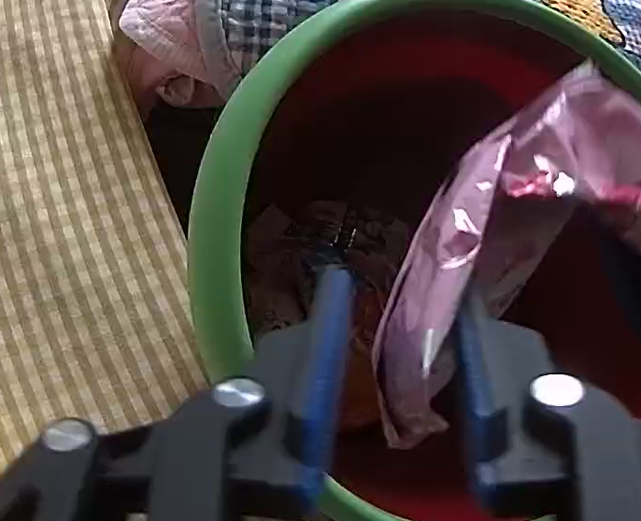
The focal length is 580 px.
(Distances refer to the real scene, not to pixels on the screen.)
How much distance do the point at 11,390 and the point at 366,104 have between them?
231mm

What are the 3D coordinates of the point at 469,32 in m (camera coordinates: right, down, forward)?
(0.069, -0.106, 0.248)

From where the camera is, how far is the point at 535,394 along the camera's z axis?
0.079m

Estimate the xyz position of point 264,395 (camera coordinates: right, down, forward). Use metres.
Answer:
(-0.009, 0.020, 0.085)

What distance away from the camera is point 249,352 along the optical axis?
0.175m

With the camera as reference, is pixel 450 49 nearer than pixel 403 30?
No

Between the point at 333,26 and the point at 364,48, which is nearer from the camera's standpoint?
the point at 333,26

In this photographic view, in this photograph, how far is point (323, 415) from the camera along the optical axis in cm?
8.3

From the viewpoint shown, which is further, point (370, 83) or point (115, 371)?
point (370, 83)

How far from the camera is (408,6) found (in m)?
0.213

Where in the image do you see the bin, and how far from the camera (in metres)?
(220,207), 0.178 metres

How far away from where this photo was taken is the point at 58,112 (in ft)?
0.920

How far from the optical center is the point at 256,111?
18.3 centimetres

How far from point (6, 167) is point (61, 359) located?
10.0cm

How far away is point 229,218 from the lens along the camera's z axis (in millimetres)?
177

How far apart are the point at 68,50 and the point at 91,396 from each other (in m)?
0.188

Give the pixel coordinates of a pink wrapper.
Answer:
[501, 226]

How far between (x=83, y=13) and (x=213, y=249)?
218mm

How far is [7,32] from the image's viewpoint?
0.284 metres
